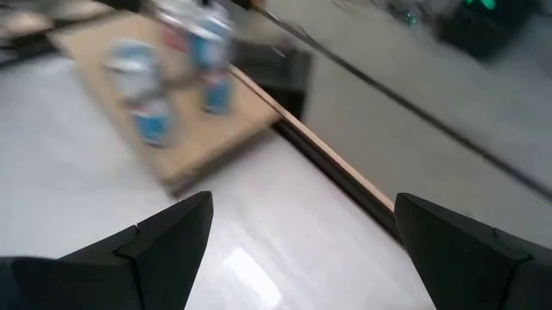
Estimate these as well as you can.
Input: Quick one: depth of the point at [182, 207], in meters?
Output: 0.088 meters.
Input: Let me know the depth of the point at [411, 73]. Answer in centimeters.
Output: Roughly 196.8 centimeters.
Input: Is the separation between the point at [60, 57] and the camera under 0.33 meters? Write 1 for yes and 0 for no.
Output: 0
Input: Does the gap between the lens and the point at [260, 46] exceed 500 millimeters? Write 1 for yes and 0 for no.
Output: 1
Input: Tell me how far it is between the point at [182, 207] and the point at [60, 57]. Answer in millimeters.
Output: Estimated: 633 millimeters.
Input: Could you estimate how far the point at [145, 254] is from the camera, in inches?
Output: I'd estimate 2.5 inches.
